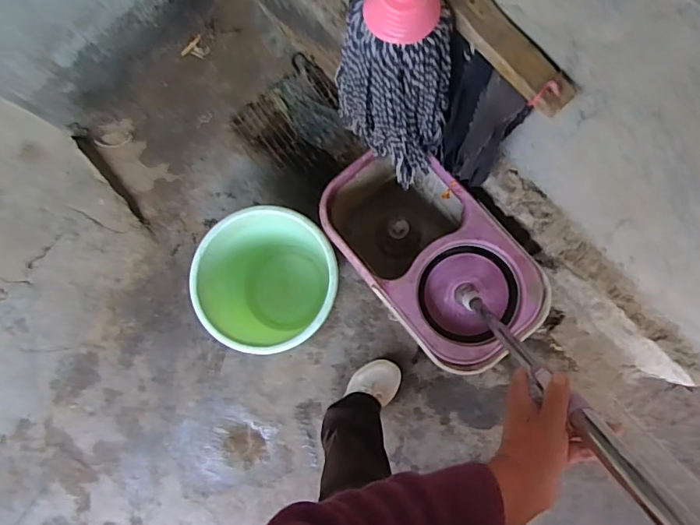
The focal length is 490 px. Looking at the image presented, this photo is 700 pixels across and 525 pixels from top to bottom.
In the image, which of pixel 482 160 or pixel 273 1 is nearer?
pixel 482 160

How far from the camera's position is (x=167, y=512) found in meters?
1.208

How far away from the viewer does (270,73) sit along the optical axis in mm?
1253

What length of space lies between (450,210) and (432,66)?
19.66 inches

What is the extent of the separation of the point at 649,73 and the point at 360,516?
479mm

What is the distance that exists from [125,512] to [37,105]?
97.9 cm

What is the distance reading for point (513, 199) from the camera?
2.925 feet

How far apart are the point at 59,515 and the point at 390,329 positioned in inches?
37.36

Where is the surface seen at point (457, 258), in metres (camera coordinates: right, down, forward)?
(0.207, -0.007, 0.941)

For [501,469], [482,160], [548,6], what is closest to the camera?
[501,469]

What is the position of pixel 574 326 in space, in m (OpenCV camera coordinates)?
(0.503, 0.144, 1.090)

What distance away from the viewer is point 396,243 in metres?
1.163

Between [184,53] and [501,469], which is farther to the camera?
[184,53]

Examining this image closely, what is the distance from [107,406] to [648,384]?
1.277 metres

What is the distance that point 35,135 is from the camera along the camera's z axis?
1.194 metres

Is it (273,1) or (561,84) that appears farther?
(273,1)

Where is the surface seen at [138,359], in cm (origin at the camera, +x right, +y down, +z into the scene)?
(-52.3, 24.0, 120.2)

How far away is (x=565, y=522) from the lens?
1.091 meters

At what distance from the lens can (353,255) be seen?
94.5 cm

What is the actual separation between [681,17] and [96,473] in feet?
4.540

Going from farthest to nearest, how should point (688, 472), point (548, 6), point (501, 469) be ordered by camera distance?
1. point (688, 472)
2. point (548, 6)
3. point (501, 469)

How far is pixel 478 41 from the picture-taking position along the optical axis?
0.572 metres

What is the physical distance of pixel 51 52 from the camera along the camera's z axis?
3.324ft
